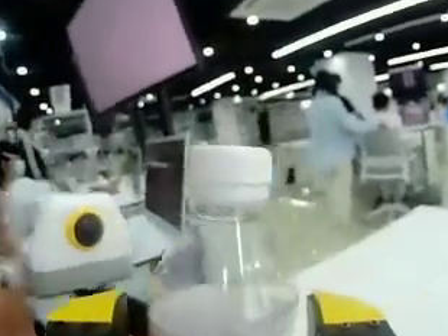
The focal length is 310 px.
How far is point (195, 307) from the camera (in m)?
0.095
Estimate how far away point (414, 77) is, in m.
2.768
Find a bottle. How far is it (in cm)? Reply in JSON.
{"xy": [223, 299], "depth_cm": 9.6}
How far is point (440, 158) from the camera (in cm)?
323.1
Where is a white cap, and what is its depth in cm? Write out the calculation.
Location: (223, 174)
Edges: (187, 174), (270, 174)
Size in pixels = 270 - 187 = 83 px
Real size ~ 3.0 cm
Depth = focal length * real size / size in pixels = 310 * 3.0 / 83 = 11.2 cm
